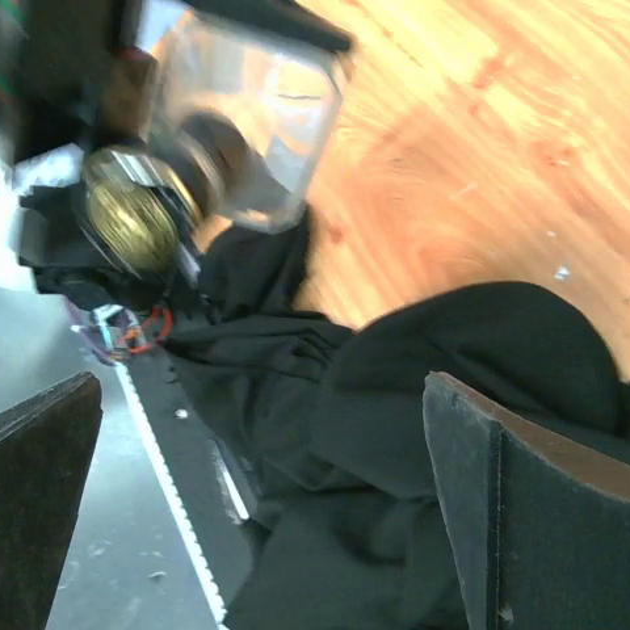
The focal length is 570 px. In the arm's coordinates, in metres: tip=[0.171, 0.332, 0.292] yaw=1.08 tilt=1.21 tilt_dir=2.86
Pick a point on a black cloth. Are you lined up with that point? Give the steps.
Black cloth: at (302, 387)
Spot straight below the gripper: (469, 442)
Offset right in the picture ≈ -0.111 m
Offset up in the picture ≈ 0.040 m
Picture right, in the arm's axes = (cos(yaw), sin(yaw)) = (cos(1.08), sin(1.08)) = (0.471, 0.882)
Picture up, in the arm's axes = (-sin(yaw), cos(yaw)) = (-0.882, 0.471)
Move = offset right · picture right + offset up · picture up = -0.111 · (0.471, 0.882) + 0.040 · (-0.882, 0.471) = (-0.088, -0.079) m
Target = tip + move = (0.171, 0.332) + (-0.088, -0.079) = (0.083, 0.253) m
Length of the move = √((-0.088)² + (-0.079)²) = 0.118 m
Lined up (within 0.02 m)? 0.118 ≥ 0.02, so no
